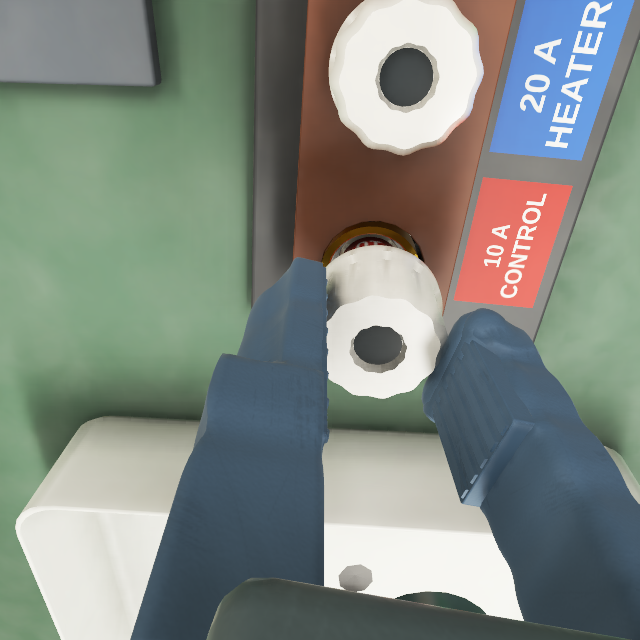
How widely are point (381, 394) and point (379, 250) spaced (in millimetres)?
42

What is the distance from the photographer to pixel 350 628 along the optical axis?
0.095ft

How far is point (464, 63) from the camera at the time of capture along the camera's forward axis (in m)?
0.125

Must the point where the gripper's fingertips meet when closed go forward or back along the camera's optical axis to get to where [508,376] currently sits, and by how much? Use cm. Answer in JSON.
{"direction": "back", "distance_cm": 2.9}

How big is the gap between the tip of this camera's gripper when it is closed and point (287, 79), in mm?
97

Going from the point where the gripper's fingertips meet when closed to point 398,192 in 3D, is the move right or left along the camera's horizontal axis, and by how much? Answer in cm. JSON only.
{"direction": "right", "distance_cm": 2.8}

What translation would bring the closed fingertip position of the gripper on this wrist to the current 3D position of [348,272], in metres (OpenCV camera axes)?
(0.010, -0.011, -0.005)

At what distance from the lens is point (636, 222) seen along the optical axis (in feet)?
0.758

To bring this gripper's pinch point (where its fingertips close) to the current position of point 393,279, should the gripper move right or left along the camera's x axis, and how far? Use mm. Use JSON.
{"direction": "right", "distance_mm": 21}

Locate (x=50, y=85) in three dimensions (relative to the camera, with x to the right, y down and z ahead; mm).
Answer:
(-114, -99, 216)

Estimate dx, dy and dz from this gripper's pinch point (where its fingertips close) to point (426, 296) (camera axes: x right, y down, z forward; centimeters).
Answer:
(3.0, -0.4, -1.2)

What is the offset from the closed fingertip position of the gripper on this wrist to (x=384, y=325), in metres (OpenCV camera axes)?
(0.019, 0.004, -0.014)

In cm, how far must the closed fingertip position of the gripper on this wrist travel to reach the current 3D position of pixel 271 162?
8.5

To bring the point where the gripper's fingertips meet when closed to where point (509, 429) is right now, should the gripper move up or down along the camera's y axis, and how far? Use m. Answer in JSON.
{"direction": "down", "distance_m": 0.026}

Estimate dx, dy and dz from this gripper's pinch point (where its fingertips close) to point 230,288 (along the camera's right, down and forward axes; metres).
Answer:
(-0.044, -0.014, 0.109)

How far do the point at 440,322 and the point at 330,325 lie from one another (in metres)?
0.030

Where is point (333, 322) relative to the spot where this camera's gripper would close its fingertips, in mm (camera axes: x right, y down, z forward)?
(5, 3, -13)

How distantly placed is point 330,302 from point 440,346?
0.106 ft

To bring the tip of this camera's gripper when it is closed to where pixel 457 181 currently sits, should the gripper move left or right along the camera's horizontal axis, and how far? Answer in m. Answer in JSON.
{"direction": "right", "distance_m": 0.047}

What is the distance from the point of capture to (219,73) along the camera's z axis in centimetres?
21.0
